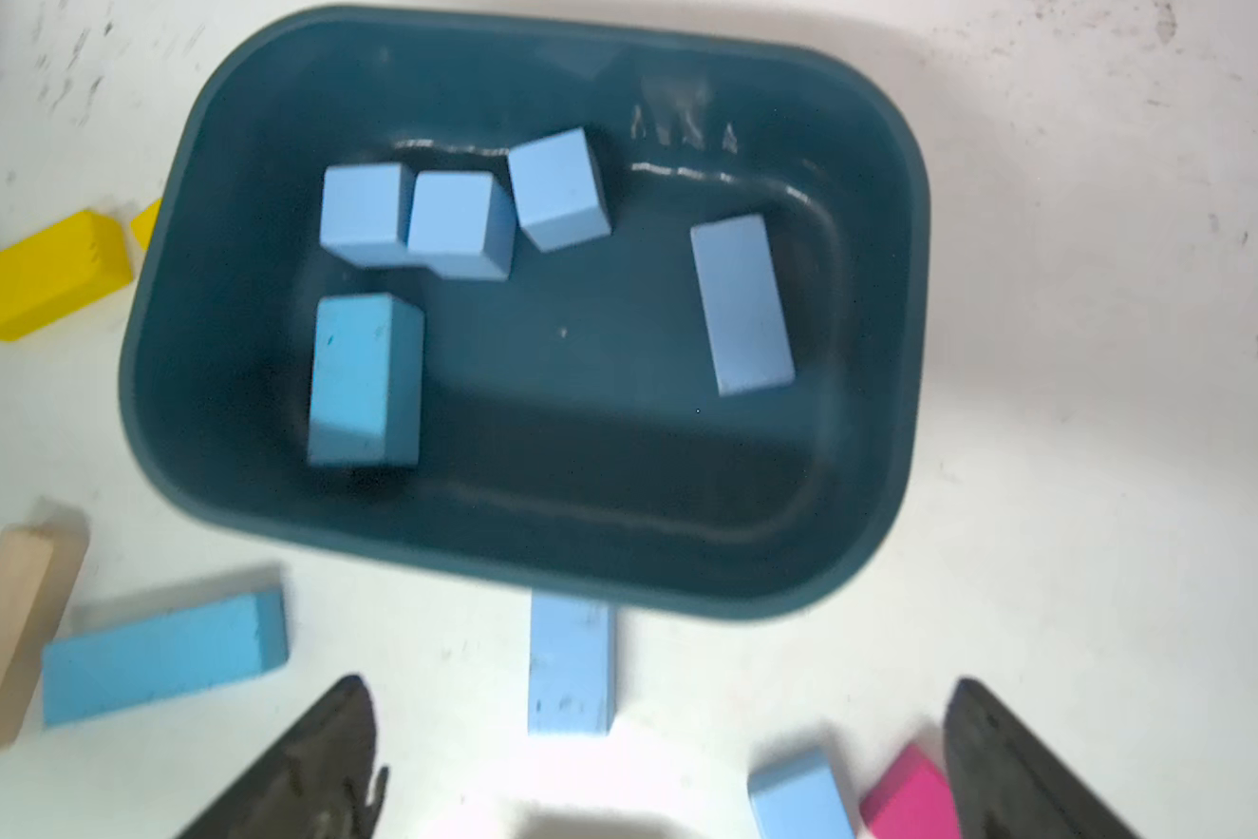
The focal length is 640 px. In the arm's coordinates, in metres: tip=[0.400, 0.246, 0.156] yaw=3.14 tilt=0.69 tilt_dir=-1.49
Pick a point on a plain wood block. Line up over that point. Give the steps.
Plain wood block: at (25, 591)
Spot straight below the gripper: (688, 621)
Gap right in the picture ≈ -0.258 m
Gap up in the picture ≈ -0.002 m
Picture right, in the arm's axes = (cos(yaw), sin(yaw)) = (cos(3.14), sin(3.14)) = (-1.000, 0.002)
Picture up, in the arm's axes = (-sin(yaw), cos(yaw)) = (-0.002, -1.000)
Move = gap right × picture right + gap up × picture up = -0.258 × (-1.000, 0.002) + (-0.002) × (-0.002, -1.000) = (0.258, 0.001) m
Target = tip + move = (0.400, 0.246) + (0.258, 0.001) = (0.658, 0.247) m
Distance to move = √(0.258² + 0.001²) = 0.258 m
Lined up to begin with (within 0.02 m)? 0.258 ≥ 0.02, so no
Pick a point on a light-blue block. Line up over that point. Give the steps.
Light-blue block: at (189, 651)
Spot straight below the gripper: (688, 621)
Gap right in the picture ≈ -0.187 m
Gap up in the picture ≈ -0.021 m
Picture right, in the arm's axes = (cos(yaw), sin(yaw)) = (cos(3.14), sin(3.14)) = (-1.000, 0.002)
Picture up, in the arm's axes = (-sin(yaw), cos(yaw)) = (-0.002, -1.000)
Move = gap right × picture right + gap up × picture up = -0.187 × (-1.000, 0.002) + (-0.021) × (-0.002, -1.000) = (0.187, 0.021) m
Target = tip + move = (0.400, 0.246) + (0.187, 0.021) = (0.587, 0.267) m
Distance to move = √(0.187² + 0.021²) = 0.188 m
Lined up to begin with (within 0.02 m)? 0.188 ≥ 0.02, so no
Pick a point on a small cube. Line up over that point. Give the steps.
Small cube: at (556, 183)
Spot straight below the gripper: (688, 621)
Gap right in the picture ≈ -0.050 m
Gap up in the picture ≈ 0.139 m
Picture right, in the arm's axes = (cos(yaw), sin(yaw)) = (cos(3.14), sin(3.14)) = (-1.000, 0.002)
Picture up, in the arm's axes = (-sin(yaw), cos(yaw)) = (-0.002, -1.000)
Move = gap right × picture right + gap up × picture up = -0.050 × (-1.000, 0.002) + 0.139 × (-0.002, -1.000) = (0.050, -0.139) m
Target = tip + move = (0.400, 0.246) + (0.050, -0.139) = (0.450, 0.107) m
Distance to move = √(0.050² + (-0.139)²) = 0.148 m
Lined up to begin with (within 0.02 m)? 0.148 ≥ 0.02, so no
